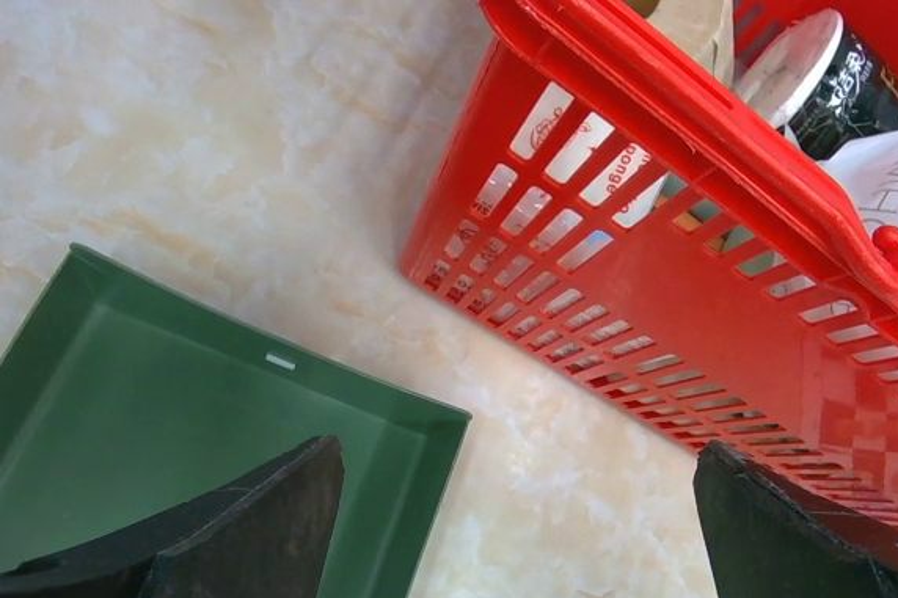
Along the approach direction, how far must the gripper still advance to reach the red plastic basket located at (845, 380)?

8.6 centimetres.

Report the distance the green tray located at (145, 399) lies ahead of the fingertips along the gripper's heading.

10.0 centimetres.

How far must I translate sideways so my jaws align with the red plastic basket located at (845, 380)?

Right 14.0 centimetres.

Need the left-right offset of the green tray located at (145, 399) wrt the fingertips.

Left 18.0 centimetres.

